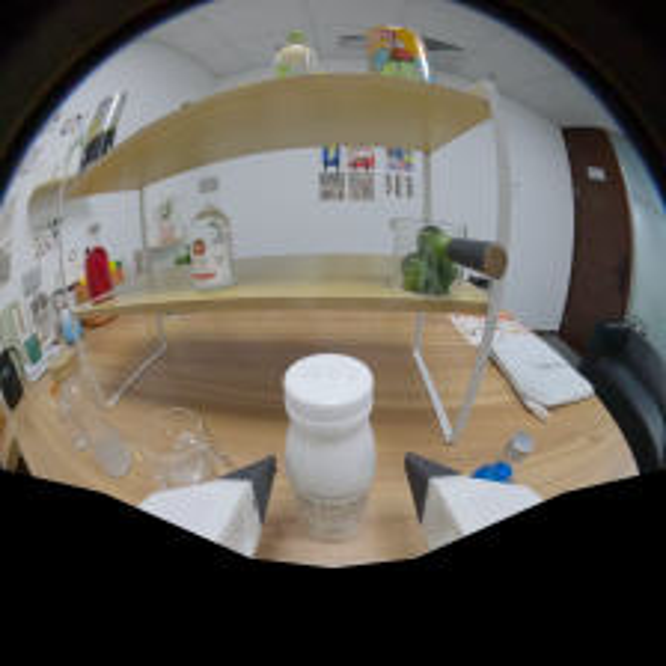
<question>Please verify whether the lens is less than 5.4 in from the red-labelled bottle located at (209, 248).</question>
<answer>No</answer>
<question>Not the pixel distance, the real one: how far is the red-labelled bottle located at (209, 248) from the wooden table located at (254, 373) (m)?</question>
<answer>0.230 m</answer>
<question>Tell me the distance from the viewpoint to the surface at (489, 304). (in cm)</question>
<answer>17.2 cm</answer>
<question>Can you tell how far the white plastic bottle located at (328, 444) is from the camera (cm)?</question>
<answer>9.9 cm</answer>
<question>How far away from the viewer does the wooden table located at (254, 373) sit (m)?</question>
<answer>0.374 m</answer>
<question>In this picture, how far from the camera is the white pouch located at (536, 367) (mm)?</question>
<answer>327 mm</answer>
